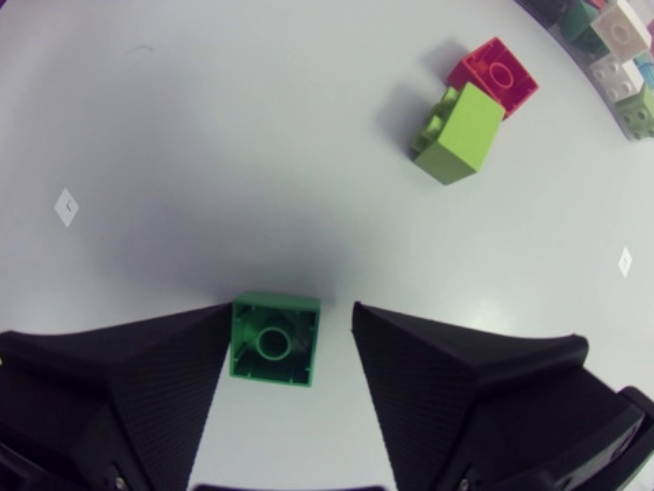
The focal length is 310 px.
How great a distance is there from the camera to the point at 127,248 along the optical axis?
12.8cm

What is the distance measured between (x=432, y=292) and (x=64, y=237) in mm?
193

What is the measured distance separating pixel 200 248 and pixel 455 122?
11.6 cm

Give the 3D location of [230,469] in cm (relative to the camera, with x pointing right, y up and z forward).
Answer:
(-4.9, -12.5, 13.2)

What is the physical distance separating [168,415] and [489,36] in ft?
0.724

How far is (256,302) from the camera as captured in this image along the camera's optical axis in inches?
4.34

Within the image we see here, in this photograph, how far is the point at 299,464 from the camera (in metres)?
0.132

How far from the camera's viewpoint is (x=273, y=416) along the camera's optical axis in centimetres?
13.1

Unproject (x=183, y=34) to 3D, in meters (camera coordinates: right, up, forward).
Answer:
(-0.075, 0.114, 0.126)

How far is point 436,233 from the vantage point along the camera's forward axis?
13.1cm

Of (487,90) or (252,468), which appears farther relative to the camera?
(252,468)

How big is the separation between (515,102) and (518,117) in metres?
0.026

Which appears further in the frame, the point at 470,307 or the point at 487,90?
the point at 470,307

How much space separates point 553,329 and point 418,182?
114 millimetres

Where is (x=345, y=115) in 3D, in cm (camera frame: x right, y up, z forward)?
(0.9, 5.7, 12.8)

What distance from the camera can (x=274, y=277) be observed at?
130mm

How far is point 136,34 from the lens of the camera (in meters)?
0.125

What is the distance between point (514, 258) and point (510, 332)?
3.7cm

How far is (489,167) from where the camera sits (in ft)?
0.428

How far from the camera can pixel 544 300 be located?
0.435 ft
